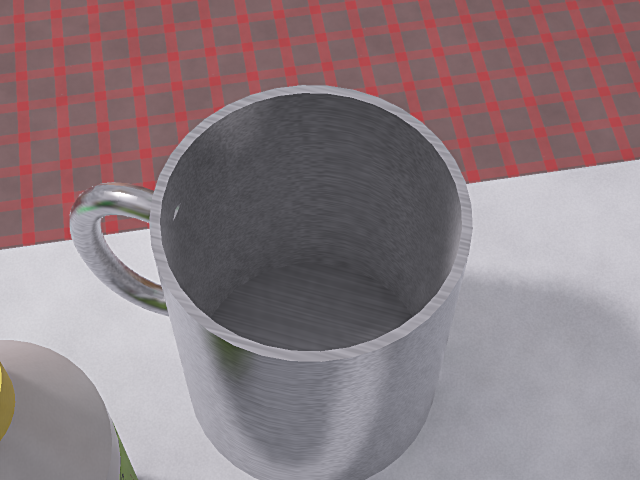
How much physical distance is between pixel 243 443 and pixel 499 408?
9.8 cm

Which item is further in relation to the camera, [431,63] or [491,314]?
[431,63]

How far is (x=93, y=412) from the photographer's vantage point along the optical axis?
0.287 m

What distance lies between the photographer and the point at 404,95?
1549 millimetres

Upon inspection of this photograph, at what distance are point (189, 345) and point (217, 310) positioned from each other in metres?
0.094

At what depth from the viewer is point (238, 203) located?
37.4 cm

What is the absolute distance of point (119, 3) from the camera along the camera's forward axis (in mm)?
1632

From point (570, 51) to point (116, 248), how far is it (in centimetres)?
126.5

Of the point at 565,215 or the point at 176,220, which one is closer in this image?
the point at 176,220

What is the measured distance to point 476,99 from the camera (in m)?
1.546

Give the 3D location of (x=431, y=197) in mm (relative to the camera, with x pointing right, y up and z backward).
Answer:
(34, 13, -344)

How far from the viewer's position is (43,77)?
156.2 cm

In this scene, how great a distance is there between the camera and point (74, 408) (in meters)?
0.281

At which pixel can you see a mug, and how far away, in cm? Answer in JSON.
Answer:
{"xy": [300, 270], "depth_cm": 42.5}

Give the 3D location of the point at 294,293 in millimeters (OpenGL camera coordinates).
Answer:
(-10, -20, -420)

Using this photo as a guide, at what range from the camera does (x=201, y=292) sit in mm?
391

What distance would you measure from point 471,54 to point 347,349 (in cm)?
134.3

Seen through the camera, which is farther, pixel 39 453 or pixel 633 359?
pixel 633 359
